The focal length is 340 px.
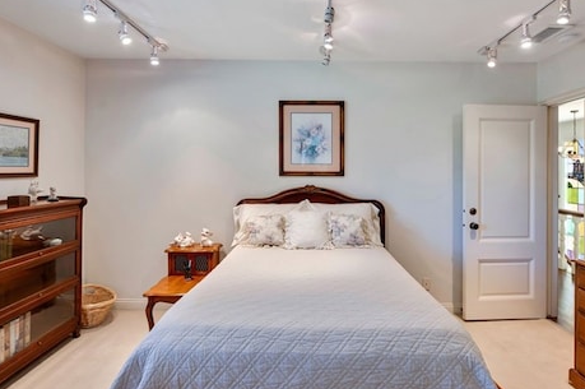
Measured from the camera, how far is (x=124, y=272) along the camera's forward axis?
3577 mm

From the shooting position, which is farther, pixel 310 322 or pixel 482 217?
pixel 482 217

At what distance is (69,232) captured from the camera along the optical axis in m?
2.95

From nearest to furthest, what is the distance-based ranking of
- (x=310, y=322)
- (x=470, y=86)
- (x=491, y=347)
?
(x=310, y=322) < (x=491, y=347) < (x=470, y=86)

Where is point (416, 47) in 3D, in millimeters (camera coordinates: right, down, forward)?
(1134, -1341, 2953)

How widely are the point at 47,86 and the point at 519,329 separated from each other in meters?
4.83

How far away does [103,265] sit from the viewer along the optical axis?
141 inches

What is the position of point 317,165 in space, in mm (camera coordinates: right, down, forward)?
(275, -314, 3462)

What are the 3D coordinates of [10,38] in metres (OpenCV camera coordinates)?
(-2.20, -1.23, 2.65)

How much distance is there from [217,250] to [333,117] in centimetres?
175

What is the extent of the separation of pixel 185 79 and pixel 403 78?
7.35ft

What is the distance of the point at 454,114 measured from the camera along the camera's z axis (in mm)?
3368

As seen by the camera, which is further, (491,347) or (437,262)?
(437,262)

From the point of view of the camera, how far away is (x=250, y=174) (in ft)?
11.4

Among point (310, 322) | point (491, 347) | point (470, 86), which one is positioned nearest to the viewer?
point (310, 322)

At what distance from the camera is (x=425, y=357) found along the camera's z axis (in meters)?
1.43

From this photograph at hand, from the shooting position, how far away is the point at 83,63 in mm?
3454

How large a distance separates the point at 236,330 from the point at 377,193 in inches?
91.1

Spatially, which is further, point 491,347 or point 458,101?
point 458,101

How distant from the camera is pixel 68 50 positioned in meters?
3.24

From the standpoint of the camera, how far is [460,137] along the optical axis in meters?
3.37

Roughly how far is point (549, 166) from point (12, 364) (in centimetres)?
473

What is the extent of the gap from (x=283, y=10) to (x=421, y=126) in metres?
1.86
